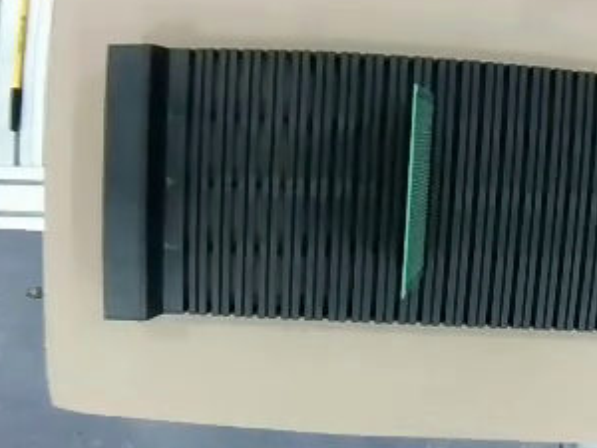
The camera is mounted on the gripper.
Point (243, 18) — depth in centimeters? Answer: I'd say 47.7 centimetres.
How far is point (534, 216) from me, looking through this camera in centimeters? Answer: 45.7 centimetres, roughly.
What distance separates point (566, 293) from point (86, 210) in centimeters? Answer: I get 34.3 centimetres.
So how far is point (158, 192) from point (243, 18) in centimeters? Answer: That's roughly 13.2 centimetres.
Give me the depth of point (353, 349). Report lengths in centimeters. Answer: Roughly 49.6 centimetres from the viewpoint.
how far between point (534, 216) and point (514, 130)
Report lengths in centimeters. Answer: I get 5.9 centimetres.
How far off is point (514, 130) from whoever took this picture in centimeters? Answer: Roughly 45.3 centimetres.
